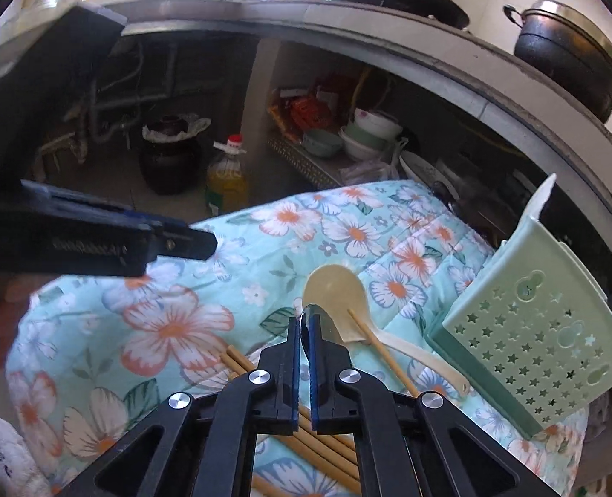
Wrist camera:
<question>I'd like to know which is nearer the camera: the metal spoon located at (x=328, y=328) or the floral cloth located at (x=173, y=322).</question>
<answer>metal spoon</answer>
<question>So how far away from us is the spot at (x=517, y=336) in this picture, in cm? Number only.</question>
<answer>14.6</answer>
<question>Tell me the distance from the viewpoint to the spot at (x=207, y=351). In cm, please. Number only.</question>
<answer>14.3</answer>
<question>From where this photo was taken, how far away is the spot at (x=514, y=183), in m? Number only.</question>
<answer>0.530</answer>
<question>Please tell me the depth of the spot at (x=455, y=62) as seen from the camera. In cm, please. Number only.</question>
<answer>25.0</answer>
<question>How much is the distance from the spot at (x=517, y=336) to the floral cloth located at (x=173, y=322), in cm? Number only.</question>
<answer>25.3</answer>
